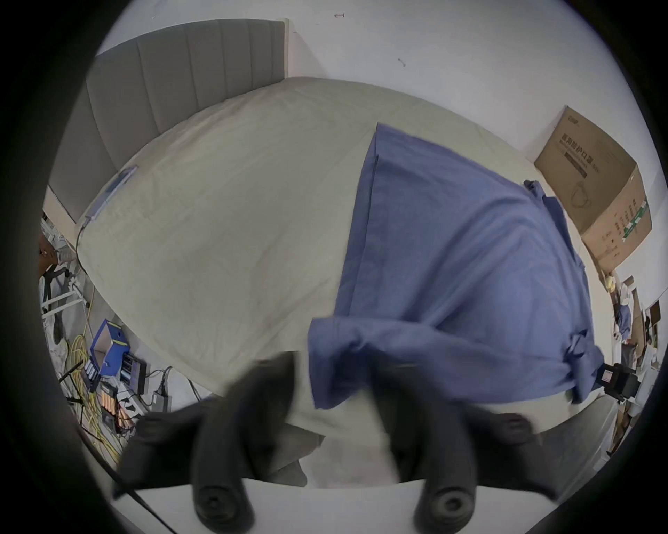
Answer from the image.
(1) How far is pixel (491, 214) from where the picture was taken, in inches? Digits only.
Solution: 9.3
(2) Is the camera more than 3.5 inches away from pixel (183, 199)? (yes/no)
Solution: yes
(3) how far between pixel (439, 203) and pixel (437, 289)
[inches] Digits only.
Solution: 5.0
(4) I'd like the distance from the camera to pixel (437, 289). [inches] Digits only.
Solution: 6.7
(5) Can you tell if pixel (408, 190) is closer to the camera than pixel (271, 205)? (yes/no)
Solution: no
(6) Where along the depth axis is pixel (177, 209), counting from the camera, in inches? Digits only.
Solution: 7.3
